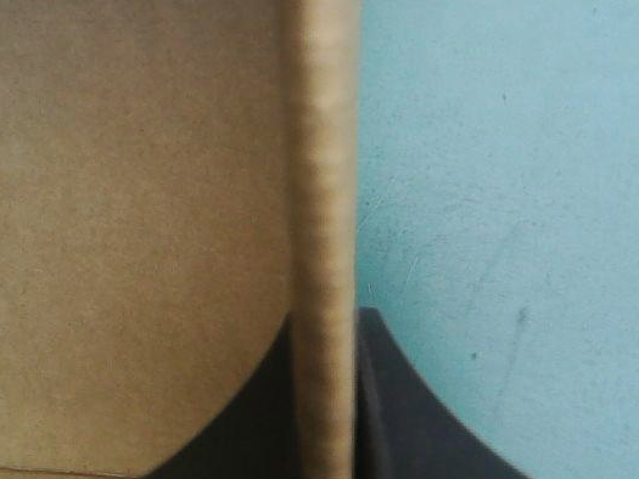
Tell me the distance between the camera and pixel 380,192. -> 0.399 meters
i need the depth for pixel 492,398 -> 0.367 meters
From the viewpoint of this shot, is pixel 482,326 under 0.6 meters away? Reply YES or NO. -> YES
Judging from the image, how far is pixel 581,219 from pixel 380,192? -> 0.127 meters
Report the depth value at pixel 581,219. -> 0.378 meters
How far is pixel 482,326 from pixel 534,141? -> 0.125 meters
What is the distance between pixel 492,398 and pixel 402,322, measured point to point? -> 0.068 meters
